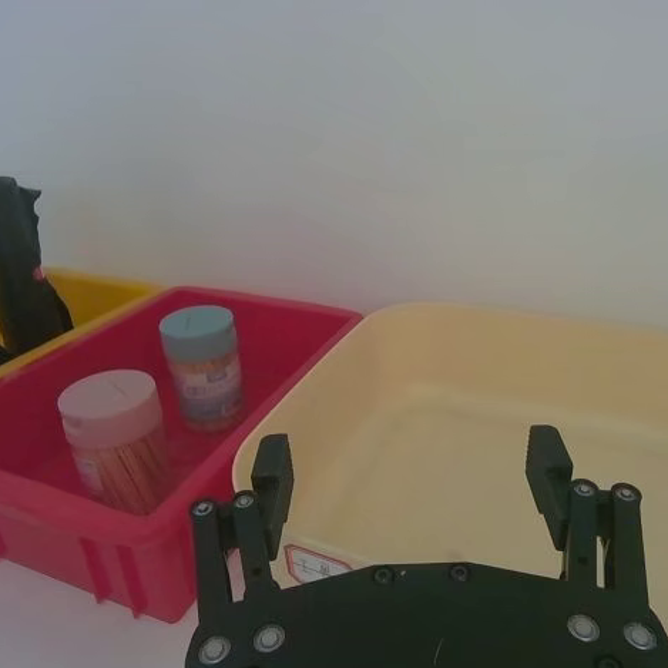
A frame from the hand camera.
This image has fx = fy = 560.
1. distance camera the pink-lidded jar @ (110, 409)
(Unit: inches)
11
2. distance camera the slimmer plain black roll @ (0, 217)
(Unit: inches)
15
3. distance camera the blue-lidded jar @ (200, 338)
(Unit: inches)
14
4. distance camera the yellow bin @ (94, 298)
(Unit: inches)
19
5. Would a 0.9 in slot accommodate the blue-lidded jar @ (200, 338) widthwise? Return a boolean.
False
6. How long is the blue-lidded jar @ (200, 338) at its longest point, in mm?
88
